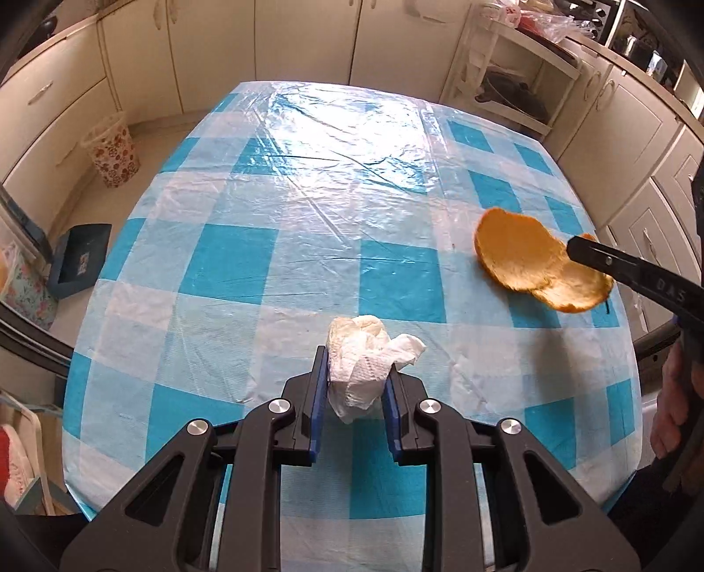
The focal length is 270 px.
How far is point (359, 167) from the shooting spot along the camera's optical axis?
215mm

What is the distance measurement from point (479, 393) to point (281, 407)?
0.117 m

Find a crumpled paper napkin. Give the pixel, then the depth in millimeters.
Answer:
(360, 364), 106 millimeters

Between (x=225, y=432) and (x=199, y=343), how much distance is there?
7.5 centimetres

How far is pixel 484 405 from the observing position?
5.21 inches

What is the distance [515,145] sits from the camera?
0.296m

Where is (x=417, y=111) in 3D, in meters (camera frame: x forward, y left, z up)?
(0.289, -0.086, 0.223)

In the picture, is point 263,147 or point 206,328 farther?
point 263,147

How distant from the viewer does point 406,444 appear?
6.4cm

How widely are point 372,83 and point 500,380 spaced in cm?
106.0

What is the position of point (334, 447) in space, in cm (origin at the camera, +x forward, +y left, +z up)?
(11.5, 0.8, -7.8)

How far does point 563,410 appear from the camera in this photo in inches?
5.19

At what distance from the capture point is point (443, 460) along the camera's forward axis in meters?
0.053

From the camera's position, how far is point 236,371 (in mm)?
126

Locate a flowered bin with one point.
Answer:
(112, 154)

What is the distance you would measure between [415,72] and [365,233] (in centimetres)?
97.6

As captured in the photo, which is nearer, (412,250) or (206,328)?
(206,328)

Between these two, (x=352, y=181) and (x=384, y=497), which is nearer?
(x=384, y=497)

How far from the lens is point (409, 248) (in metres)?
0.179
